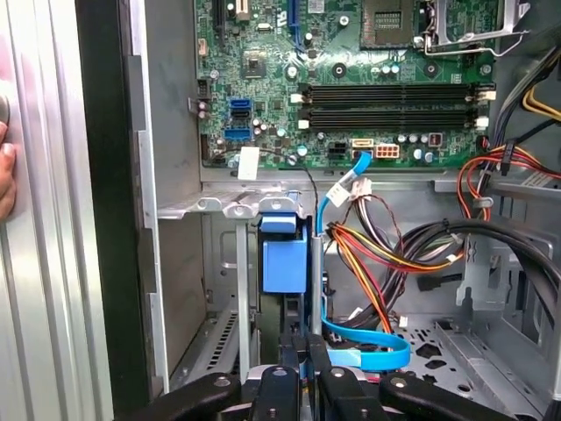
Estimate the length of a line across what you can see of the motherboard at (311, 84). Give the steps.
Physical span ≈ 23.8 cm
Opposite edges: (198, 84), (492, 84)
Apparent span = 492 - 198 = 294 px
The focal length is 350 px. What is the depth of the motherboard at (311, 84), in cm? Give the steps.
Depth = focal length * physical span / apparent span = 350 * 23.8 / 294 = 28.3 cm
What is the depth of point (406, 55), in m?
0.28
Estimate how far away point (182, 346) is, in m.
0.25
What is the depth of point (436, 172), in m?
0.30
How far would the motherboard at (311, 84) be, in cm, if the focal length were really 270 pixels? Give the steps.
Depth = focal length * physical span / apparent span = 270 * 23.8 / 294 = 21.9 cm
